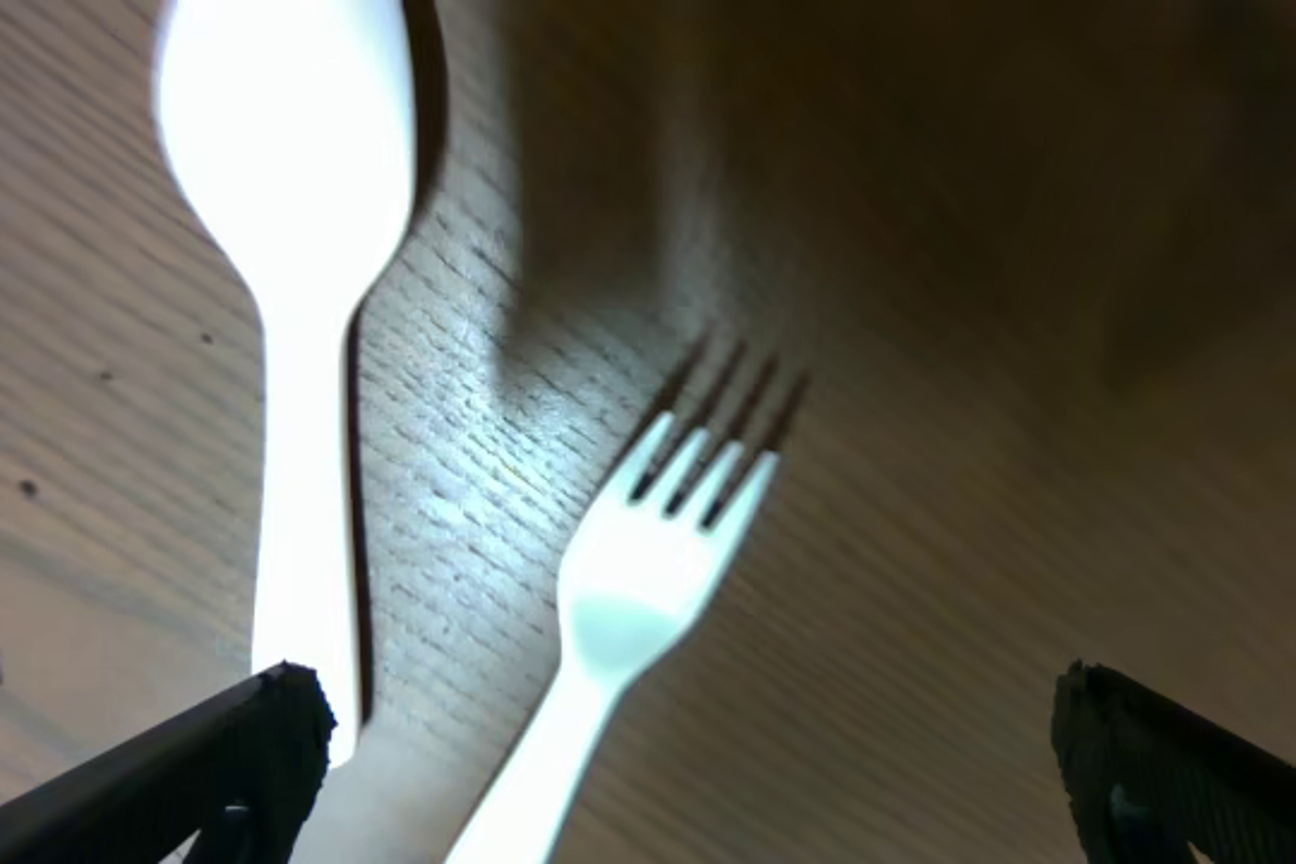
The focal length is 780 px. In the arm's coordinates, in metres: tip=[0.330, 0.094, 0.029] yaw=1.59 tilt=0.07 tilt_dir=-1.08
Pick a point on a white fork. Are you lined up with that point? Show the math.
White fork: pixel (646, 560)
Spot straight below the gripper: (692, 532)
Offset right in the picture ≈ -0.008 m
Offset up in the picture ≈ -0.006 m
Picture right, in the arm's axes = (cos(yaw), sin(yaw)) = (cos(1.59), sin(1.59)) = (-0.019, 1.000)
Picture up, in the arm's axes = (-sin(yaw), cos(yaw)) = (-1.000, -0.019)
Move = offset right × picture right + offset up × picture up = -0.008 × (-0.019, 1.000) + (-0.006) × (-1.000, -0.019) = (0.006, -0.008) m
Goal = tip + move = (0.330, 0.094) + (0.006, -0.008) = (0.336, 0.086) m
Length of the move = √(0.006² + (-0.008)²) = 0.010 m
Lined up (within 0.02 m)? 0.010 < 0.02, so yes
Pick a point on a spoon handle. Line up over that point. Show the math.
Spoon handle: pixel (306, 572)
Spot straight below the gripper: (692, 532)
Offset right in the picture ≈ -0.070 m
Offset up in the picture ≈ -0.014 m
Picture right, in the arm's axes = (cos(yaw), sin(yaw)) = (cos(1.59), sin(1.59)) = (-0.019, 1.000)
Picture up, in the arm's axes = (-sin(yaw), cos(yaw)) = (-1.000, -0.019)
Move = offset right × picture right + offset up × picture up = -0.070 × (-0.019, 1.000) + (-0.014) × (-1.000, -0.019) = (0.015, -0.070) m
Goal = tip + move = (0.330, 0.094) + (0.015, -0.070) = (0.345, 0.024) m
Length of the move = √(0.015² + (-0.070)²) = 0.072 m
Lined up before the move (within 0.02 m)? 0.072 ≥ 0.02, so no
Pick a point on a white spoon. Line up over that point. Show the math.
White spoon: pixel (284, 106)
Spot straight below the gripper: (692, 532)
Offset right in the picture ≈ -0.054 m
Offset up in the picture ≈ 0.065 m
Picture right, in the arm's axes = (cos(yaw), sin(yaw)) = (cos(1.59), sin(1.59)) = (-0.019, 1.000)
Picture up, in the arm's axes = (-sin(yaw), cos(yaw)) = (-1.000, -0.019)
Move = offset right × picture right + offset up × picture up = -0.054 × (-0.019, 1.000) + 0.065 × (-1.000, -0.019) = (-0.064, -0.055) m
Goal = tip + move = (0.330, 0.094) + (-0.064, -0.055) = (0.266, 0.039) m
Length of the move = √((-0.064)² + (-0.055)²) = 0.084 m
Lined up before the move (within 0.02 m)? 0.084 ≥ 0.02, so no
